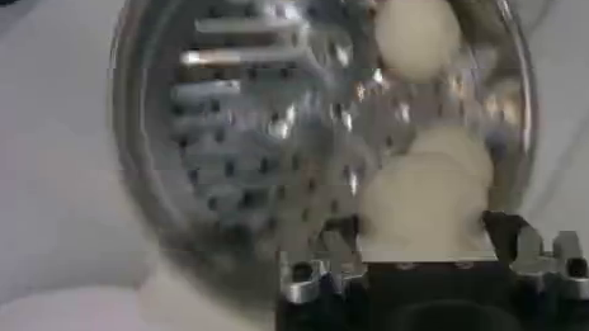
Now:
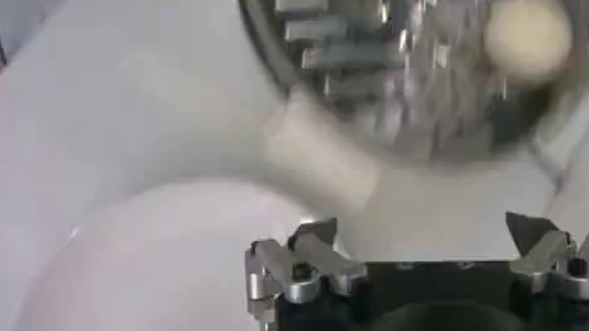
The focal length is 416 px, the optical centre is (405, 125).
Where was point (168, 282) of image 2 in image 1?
out of view
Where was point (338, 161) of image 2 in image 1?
[214, 317]
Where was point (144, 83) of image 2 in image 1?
[36, 169]
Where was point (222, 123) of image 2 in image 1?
[125, 216]
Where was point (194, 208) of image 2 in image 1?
[75, 315]
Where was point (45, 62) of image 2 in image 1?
out of view
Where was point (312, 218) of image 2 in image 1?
[214, 326]
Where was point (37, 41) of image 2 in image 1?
out of view
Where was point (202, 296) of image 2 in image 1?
out of view
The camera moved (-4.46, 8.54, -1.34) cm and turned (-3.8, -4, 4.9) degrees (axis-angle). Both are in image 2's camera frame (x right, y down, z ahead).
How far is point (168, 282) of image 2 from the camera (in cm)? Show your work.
Same point in image 1: out of view, so can't triangulate
Depth by eye ≈ 41.2 cm
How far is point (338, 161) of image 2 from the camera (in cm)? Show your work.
Same point in image 1: (214, 317)
Lens distortion: small
Corrected for the turn = (214, 317) rotated by (3.8, 4, -4.9) degrees = (268, 293)
Shift in y = 293 - 161 = 132 px
Pixels from centre = 293 - 125 = 168 px
Depth = (focal length * move down - pixels from centre * move ahead) / shift = (416 * 8.54 - 168 * (-1.34)) / 132 = (3552.64 - (-225.12)) / 132 = 3777.76 / 132 = 28.6 cm
